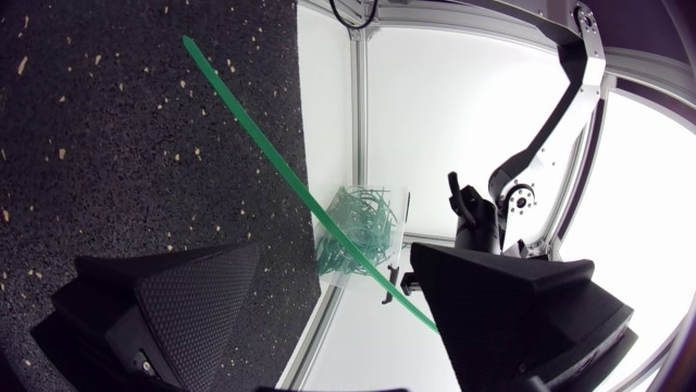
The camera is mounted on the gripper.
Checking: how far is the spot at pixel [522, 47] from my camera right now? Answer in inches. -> 18.5 inches.
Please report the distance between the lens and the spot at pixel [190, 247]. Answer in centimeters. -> 17.8 centimeters.
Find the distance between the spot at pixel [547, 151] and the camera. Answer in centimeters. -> 21.7 centimeters.
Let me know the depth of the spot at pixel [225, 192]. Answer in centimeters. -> 21.9 centimeters.
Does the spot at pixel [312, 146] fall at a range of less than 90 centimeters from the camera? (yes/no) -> Yes.
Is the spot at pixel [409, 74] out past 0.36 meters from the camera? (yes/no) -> Yes.
